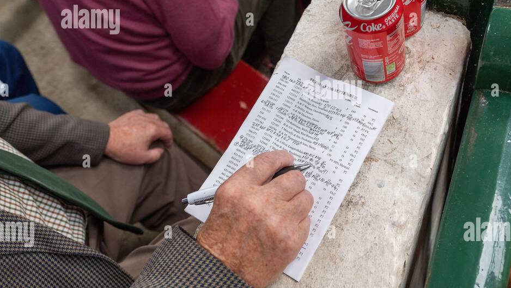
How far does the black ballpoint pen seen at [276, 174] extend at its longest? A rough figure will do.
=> 0.14 m
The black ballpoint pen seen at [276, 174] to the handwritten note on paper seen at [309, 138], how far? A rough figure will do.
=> 0.06 m
